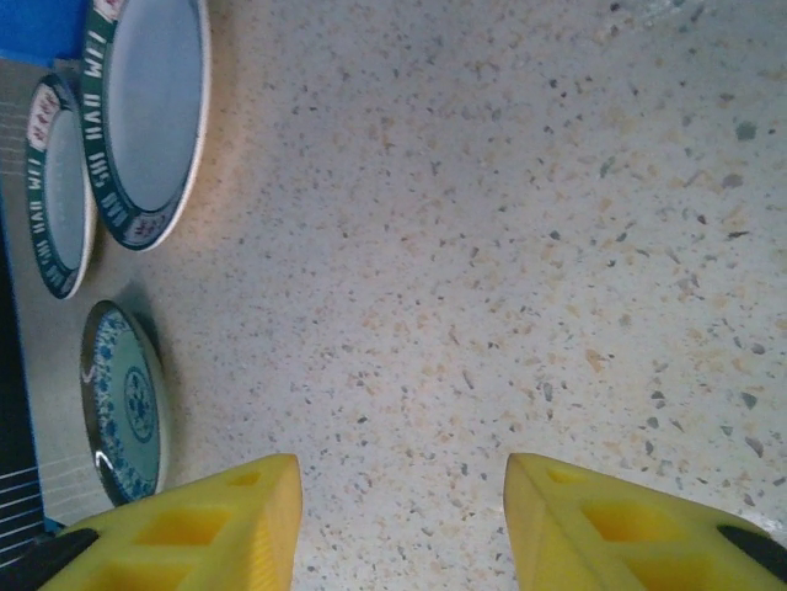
Imagine wiping the image blank with a sideways stroke beginning at the left border. Does the blue-patterned plate located at [124, 394] vanish ahead of the centre point?
Yes
Does the part of the green-rimmed plate located at [145, 58] lie within pixel columns 0 to width / 2?
Yes
If you covered the right half of this photo with your hand, would most of the blue-patterned plate located at [124, 394] still be visible?
Yes
